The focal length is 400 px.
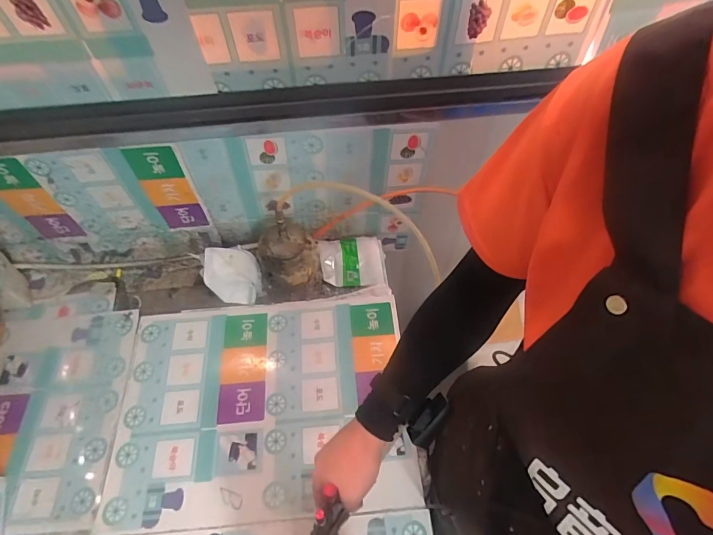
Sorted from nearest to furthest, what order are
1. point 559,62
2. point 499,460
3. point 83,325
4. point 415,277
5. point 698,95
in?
point 698,95 → point 499,460 → point 559,62 → point 83,325 → point 415,277

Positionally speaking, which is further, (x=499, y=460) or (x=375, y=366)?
(x=375, y=366)

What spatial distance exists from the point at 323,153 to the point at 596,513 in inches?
25.38

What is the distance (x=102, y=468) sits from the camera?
704mm

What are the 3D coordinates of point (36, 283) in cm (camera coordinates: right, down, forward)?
(-72.3, 3.6, 90.9)

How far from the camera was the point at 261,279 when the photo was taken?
86.5 centimetres

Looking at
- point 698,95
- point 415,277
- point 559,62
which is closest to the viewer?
point 698,95

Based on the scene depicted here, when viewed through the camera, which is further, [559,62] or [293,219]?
[293,219]

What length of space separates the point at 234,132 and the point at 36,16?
0.28 metres

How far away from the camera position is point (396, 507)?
66.0 centimetres

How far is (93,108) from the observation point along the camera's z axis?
24.78 inches

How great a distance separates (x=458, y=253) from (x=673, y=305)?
829 millimetres

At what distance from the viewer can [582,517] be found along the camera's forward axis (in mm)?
321

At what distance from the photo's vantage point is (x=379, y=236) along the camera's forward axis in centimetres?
98.9

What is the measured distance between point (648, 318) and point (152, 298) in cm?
89.1

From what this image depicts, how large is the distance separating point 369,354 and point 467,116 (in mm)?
483

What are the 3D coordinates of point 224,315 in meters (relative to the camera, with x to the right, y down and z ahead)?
(-0.276, 0.101, 0.843)

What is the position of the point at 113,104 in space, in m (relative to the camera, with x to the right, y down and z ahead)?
(-0.379, -0.254, 0.627)

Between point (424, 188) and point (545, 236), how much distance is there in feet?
1.76

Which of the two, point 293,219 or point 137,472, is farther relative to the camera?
point 293,219

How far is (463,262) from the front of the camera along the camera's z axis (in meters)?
0.51

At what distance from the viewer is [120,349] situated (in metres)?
0.81

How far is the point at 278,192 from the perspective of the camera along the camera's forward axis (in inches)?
32.05
